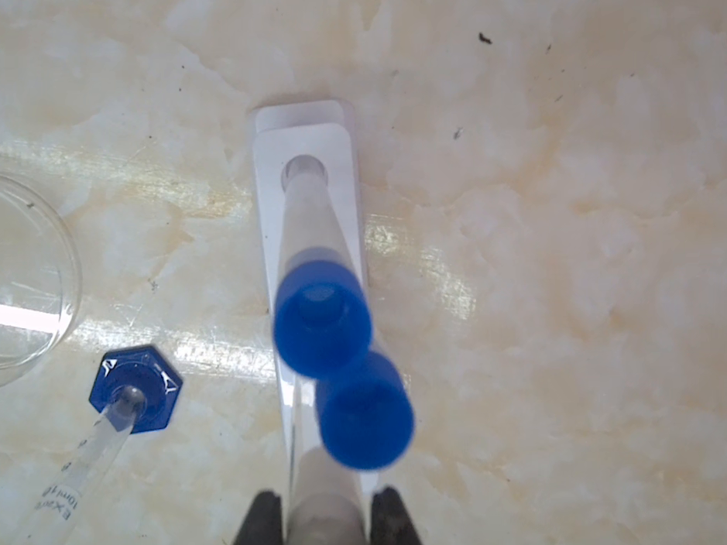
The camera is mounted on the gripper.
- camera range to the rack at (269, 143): 18.3 cm
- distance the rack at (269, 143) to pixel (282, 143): 0.5 cm
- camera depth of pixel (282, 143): 18.3 cm
